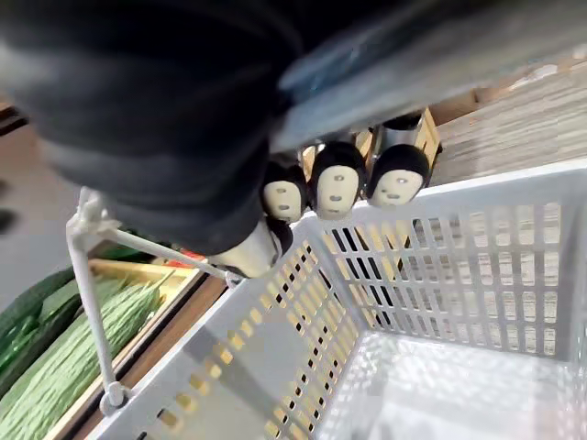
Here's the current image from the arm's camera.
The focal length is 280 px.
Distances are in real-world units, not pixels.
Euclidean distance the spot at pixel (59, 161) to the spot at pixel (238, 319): 19.7 centimeters
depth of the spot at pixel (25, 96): 4.4 centimeters
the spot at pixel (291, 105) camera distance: 6.1 centimeters
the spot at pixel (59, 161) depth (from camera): 5.5 centimeters
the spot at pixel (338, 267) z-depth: 30.8 centimeters
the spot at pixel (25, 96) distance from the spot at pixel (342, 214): 8.9 centimeters
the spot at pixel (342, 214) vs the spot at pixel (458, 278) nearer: The spot at pixel (342, 214)
